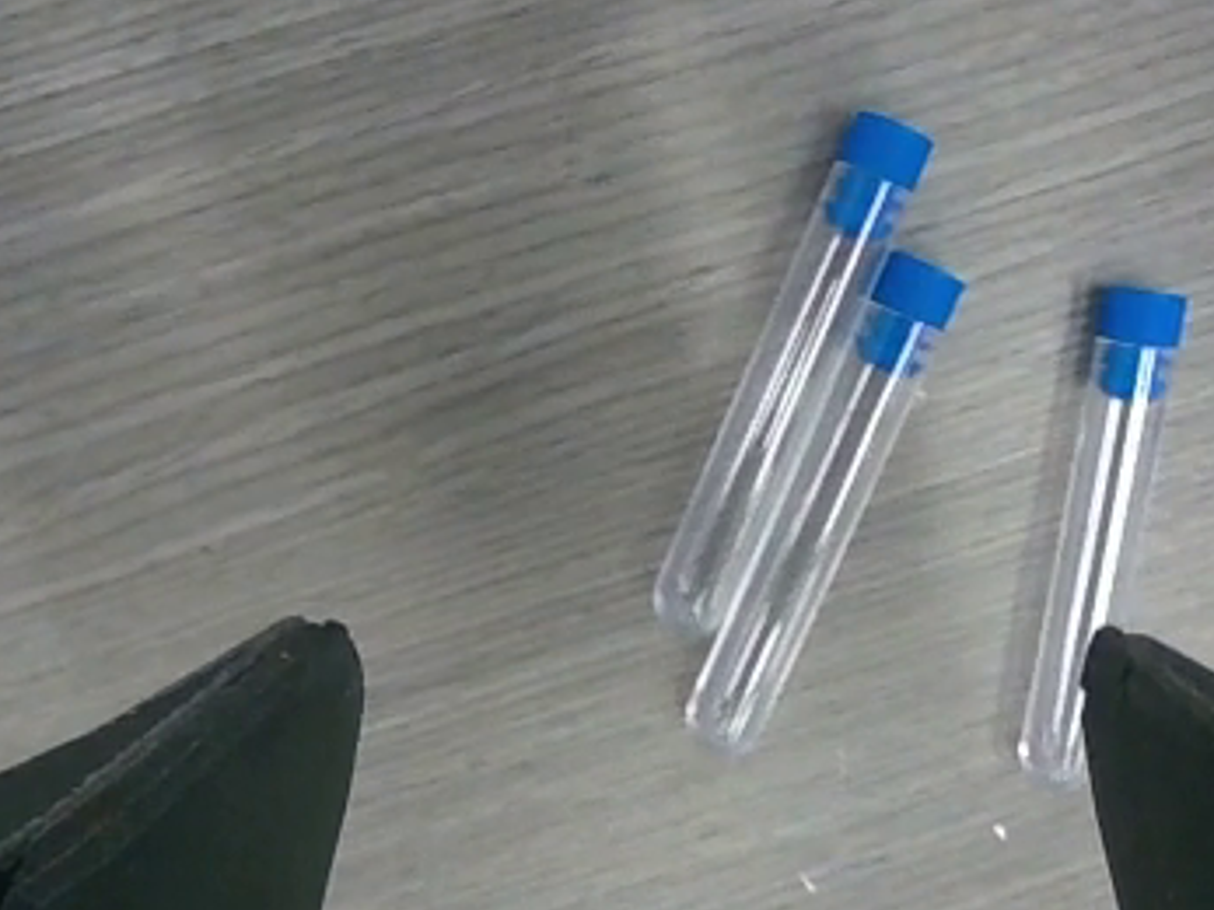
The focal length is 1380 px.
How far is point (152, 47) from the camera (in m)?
0.19
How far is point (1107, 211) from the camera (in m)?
0.22
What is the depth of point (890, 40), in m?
0.21
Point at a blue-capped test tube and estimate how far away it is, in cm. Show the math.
Location: (1138, 323)
Edge pixels: (1056, 783), (1145, 290)
Size in pixels = √((1145 − 1056)² + (783 − 290)²) = 501 px
Real size ≈ 8.5 cm
Depth = focal length × real size ÷ size in pixels = 1380 × 8.5 ÷ 501 = 23.4 cm
